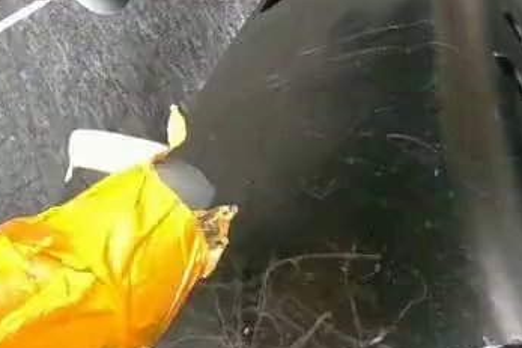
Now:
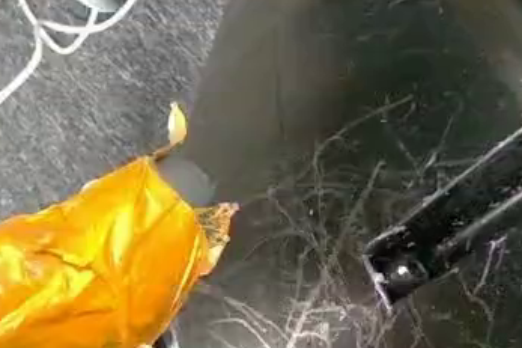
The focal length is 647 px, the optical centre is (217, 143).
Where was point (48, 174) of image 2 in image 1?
[44, 100]
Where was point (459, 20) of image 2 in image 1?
[453, 190]
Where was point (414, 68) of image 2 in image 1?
[392, 223]
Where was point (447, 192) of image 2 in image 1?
out of view
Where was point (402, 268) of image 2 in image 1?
out of view
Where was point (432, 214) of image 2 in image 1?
out of view
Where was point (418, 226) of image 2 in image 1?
out of view
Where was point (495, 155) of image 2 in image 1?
out of view
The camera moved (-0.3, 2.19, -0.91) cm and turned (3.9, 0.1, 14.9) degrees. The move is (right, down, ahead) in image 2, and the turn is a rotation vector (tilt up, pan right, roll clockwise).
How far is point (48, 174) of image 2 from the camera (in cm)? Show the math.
In image 1: (44, 100)
Lens distortion: small
Corrected for the turn = (44, 100) rotated by (-3.9, -0.1, -14.9) degrees = (43, 190)
Shift in y = 190 − 174 = 16 px
Pixels from centre = 190 − 143 = 47 px
Depth = (focal length × move down − pixels from centre × move ahead) / shift = (647 × 2.19 − 47 × (-0.91)) / 16 = (1416.93 − (-42.77)) / 16 = 1459.7 / 16 = 91.2 cm
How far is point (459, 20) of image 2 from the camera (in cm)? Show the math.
In image 1: (453, 190)
Lens distortion: small
Corrected for the turn = (453, 190) rotated by (-3.9, -0.1, -14.9) degrees = (463, 171)
Shift in y = 171 − 20 = 151 px
Pixels from centre = 171 − 143 = 28 px
Depth = (focal length × move down − pixels from centre × move ahead) / shift = (647 × 2.19 − 28 × (-0.91)) / 151 = (1416.93 − (-25.48)) / 151 = 1442.41 / 151 = 9.6 cm
